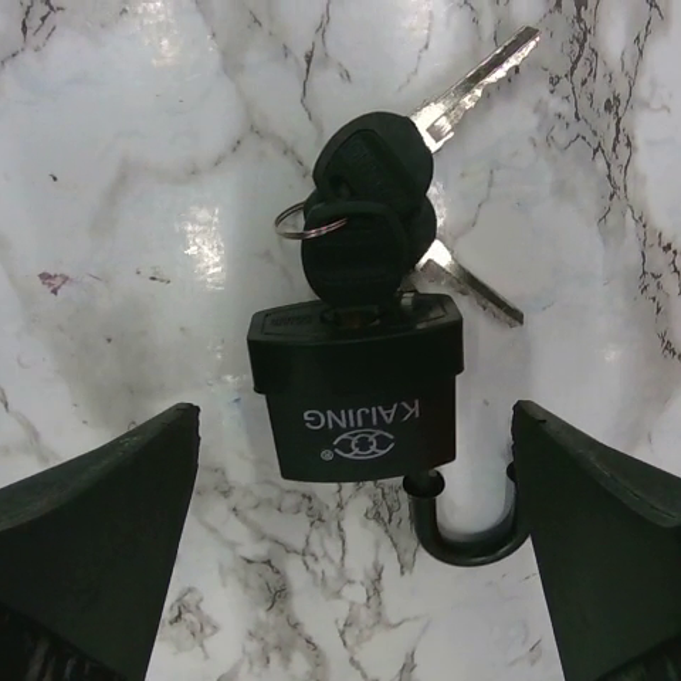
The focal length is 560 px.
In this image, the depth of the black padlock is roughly 0.145 meters.
